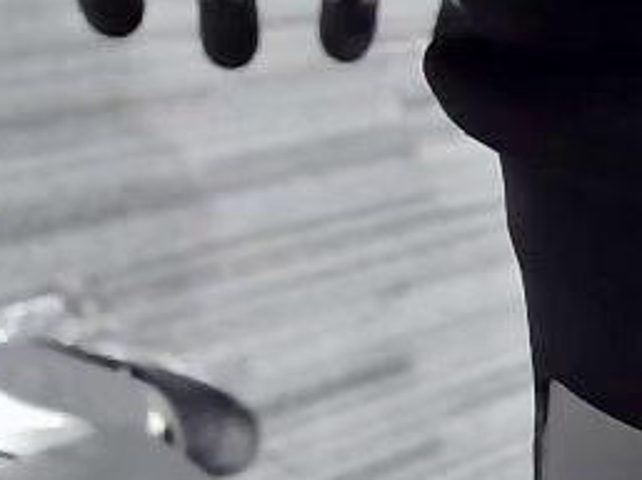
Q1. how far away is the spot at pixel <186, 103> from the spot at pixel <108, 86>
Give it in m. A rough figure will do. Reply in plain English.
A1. Estimated: 0.07 m.

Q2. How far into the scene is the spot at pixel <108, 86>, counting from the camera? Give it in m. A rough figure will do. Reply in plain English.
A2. Close to 0.63 m.

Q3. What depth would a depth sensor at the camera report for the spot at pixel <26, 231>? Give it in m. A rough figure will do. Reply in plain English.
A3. Looks like 0.58 m.

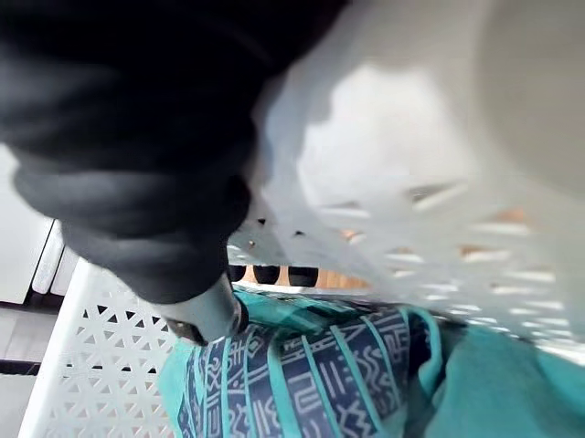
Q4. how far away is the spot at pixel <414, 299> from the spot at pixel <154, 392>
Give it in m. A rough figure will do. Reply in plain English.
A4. Estimated: 0.19 m.

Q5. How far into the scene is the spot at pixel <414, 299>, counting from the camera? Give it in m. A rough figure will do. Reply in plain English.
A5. Close to 0.11 m.

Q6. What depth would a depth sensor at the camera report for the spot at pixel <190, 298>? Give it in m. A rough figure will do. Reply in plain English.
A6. Looks like 0.07 m.

